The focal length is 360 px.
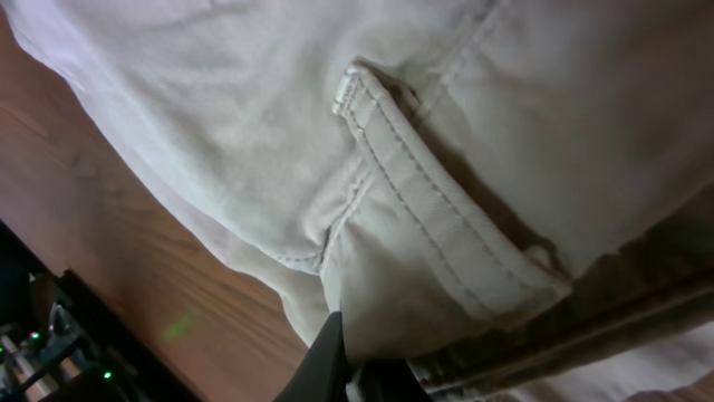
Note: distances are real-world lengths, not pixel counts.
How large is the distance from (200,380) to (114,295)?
0.136 meters

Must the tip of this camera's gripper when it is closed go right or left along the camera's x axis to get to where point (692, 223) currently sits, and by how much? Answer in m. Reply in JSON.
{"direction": "right", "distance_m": 0.081}

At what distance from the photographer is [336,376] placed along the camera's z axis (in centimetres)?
6.2

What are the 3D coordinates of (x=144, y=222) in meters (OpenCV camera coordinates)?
(-0.153, 0.017, 0.263)

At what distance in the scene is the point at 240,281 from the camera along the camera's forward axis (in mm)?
218

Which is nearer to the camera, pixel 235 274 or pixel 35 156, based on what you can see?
pixel 235 274

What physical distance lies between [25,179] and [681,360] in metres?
0.540

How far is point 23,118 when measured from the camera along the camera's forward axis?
32.1cm

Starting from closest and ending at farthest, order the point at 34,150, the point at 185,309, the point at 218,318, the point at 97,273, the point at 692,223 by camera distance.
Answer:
1. the point at 692,223
2. the point at 218,318
3. the point at 185,309
4. the point at 34,150
5. the point at 97,273

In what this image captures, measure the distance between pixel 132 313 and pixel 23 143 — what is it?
0.638ft

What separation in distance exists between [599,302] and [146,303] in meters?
0.349

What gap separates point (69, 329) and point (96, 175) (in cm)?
21.5

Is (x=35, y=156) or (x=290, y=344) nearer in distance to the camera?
(x=290, y=344)

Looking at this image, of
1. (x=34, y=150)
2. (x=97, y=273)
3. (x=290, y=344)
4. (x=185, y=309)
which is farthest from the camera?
(x=97, y=273)

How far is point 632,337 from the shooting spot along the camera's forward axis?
0.092 metres

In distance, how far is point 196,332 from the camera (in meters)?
0.285

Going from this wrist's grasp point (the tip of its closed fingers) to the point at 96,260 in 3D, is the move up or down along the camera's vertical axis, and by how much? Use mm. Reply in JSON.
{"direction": "down", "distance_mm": 27}

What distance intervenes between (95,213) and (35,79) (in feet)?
0.370

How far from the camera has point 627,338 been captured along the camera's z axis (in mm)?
92

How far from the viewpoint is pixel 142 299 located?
1.077ft

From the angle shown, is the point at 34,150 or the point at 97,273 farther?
the point at 97,273

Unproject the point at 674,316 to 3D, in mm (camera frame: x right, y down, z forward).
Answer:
(79, 29, 88)

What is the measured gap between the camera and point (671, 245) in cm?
8.9

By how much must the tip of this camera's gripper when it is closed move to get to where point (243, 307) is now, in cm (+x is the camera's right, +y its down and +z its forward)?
(-6.9, 3.3, 13.4)

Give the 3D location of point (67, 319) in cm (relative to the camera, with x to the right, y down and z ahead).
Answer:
(-30.8, 12.9, 38.6)

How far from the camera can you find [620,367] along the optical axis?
10.6cm

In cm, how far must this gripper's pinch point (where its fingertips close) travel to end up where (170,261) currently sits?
21.6
